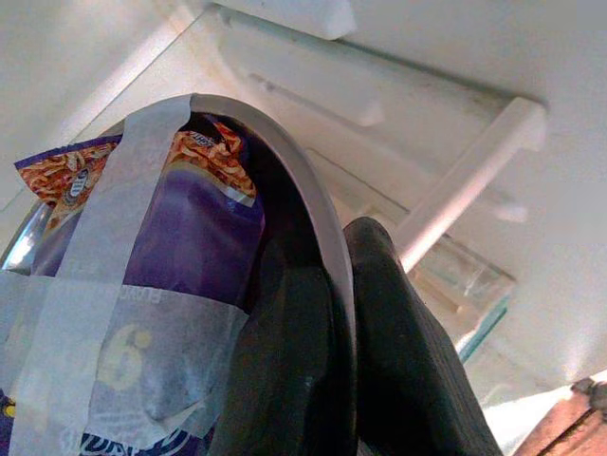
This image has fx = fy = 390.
Along the camera's viewing axis, the purple snack packet seen at (x=193, y=247) is 3.9 in out.
Along the camera's viewing axis, the spot at pixel (x=201, y=136) is 4.5 in out.
Along the camera's viewing axis, the spot at pixel (x=141, y=183) is 4.2 in out.
Along the camera's viewing axis, the spot at pixel (x=96, y=196) is 4.5 in out.
Along the camera's viewing axis, the spot at pixel (x=93, y=215) is 4.4 in out.
